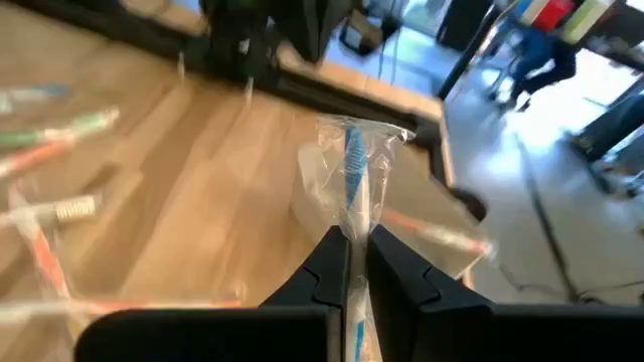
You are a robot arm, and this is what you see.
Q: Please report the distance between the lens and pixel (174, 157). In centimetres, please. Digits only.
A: 38.7
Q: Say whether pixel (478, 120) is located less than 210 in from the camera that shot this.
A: Yes
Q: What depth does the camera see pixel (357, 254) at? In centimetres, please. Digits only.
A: 9.6
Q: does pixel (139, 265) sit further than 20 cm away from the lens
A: Yes
